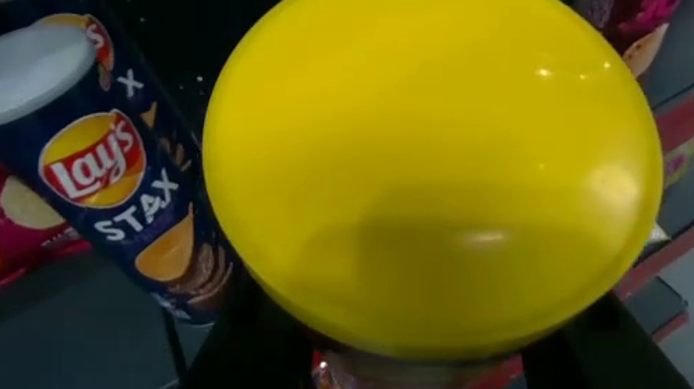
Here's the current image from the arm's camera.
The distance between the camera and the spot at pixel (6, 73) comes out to 20.8 centimetres.
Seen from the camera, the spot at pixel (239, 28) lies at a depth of 49.1 centimetres.
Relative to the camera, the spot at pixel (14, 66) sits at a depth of 21.1 centimetres.
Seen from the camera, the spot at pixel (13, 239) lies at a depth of 38.2 centimetres.
